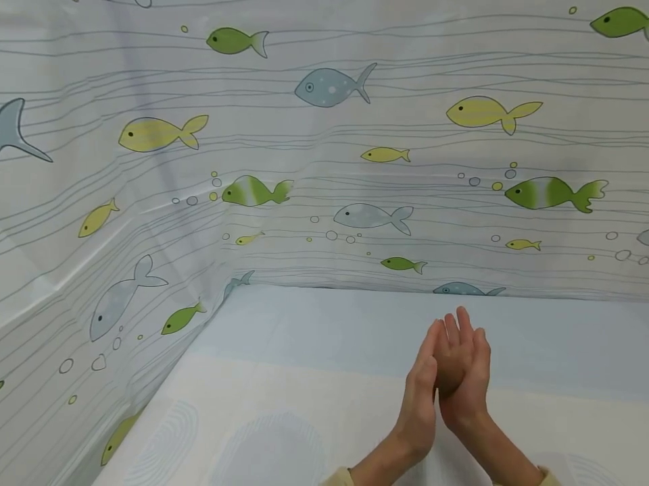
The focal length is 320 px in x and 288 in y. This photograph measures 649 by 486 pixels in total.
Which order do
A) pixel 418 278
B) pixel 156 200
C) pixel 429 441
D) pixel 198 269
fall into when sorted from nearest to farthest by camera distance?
pixel 429 441 < pixel 156 200 < pixel 198 269 < pixel 418 278

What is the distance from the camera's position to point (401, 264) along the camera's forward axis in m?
0.722

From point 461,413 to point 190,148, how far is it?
1.919ft

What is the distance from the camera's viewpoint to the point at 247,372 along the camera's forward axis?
0.573 m

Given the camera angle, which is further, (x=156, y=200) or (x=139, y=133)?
(x=156, y=200)

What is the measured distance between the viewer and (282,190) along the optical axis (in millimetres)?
646

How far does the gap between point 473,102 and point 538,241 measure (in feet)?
1.105

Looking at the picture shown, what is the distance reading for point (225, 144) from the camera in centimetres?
58.9

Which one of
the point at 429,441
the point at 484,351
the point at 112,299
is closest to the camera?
the point at 429,441

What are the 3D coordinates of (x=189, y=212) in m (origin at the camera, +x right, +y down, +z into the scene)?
(-0.242, -0.061, 0.590)

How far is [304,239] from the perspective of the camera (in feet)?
2.404

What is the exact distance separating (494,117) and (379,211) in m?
0.278

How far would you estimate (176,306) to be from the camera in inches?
23.94

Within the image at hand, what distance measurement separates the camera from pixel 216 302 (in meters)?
0.704

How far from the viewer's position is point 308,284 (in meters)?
0.831

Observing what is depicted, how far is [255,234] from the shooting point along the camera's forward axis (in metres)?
0.715

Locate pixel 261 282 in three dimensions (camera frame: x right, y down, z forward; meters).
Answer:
(-0.161, 0.112, 0.825)

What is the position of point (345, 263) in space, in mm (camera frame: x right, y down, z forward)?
(50, 55, 755)

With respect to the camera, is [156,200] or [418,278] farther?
[418,278]

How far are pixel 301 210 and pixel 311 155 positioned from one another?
13.4 centimetres

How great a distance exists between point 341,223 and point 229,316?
33.5cm

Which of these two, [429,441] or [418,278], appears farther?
[418,278]

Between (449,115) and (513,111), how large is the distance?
0.343 feet
